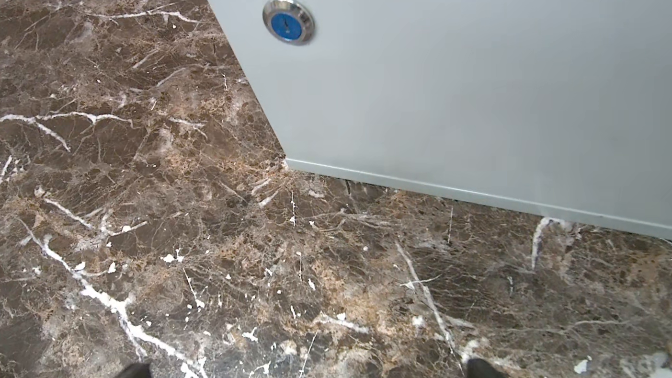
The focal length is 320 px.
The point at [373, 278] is 0.0 inches above the countertop.
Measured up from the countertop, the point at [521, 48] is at 6.5 inches.
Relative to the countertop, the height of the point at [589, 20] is 7.1 inches.
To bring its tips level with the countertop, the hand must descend 7.3 inches.
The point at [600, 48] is 6.6 inches above the countertop.
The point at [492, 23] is 7.0 inches above the countertop.
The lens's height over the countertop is 11.4 inches.
